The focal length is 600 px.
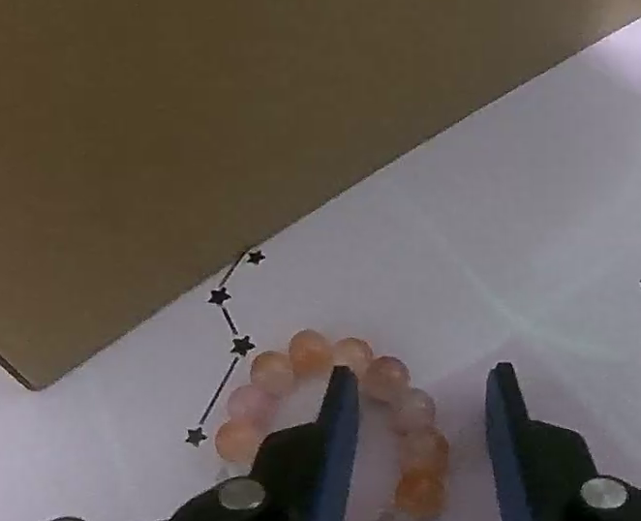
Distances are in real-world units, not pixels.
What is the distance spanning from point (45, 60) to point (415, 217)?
4.14 inches

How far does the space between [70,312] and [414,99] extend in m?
0.11

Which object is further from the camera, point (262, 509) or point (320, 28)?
point (320, 28)

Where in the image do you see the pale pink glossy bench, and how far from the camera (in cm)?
(613, 204), 15.6 cm

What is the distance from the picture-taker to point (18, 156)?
0.341 feet

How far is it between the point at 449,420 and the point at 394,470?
0.02 meters

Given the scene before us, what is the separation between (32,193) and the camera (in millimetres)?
111

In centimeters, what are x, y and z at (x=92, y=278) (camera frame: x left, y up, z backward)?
(5.5, -0.5, -13.6)

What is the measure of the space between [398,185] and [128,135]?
0.08 metres

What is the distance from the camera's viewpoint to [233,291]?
0.515 feet

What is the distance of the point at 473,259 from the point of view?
15.2 centimetres

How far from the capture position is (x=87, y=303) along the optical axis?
13.9 cm

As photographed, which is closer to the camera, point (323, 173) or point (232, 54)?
point (232, 54)

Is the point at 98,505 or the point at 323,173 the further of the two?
the point at 323,173

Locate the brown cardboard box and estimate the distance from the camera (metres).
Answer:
[227,57], 0.119 metres

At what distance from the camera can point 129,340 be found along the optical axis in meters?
0.15

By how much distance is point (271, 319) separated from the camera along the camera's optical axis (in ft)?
0.49

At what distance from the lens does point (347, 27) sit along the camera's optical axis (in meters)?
0.13

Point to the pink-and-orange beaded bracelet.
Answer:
(410, 446)

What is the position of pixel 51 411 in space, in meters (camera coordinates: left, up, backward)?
(0.072, -0.039, -0.142)
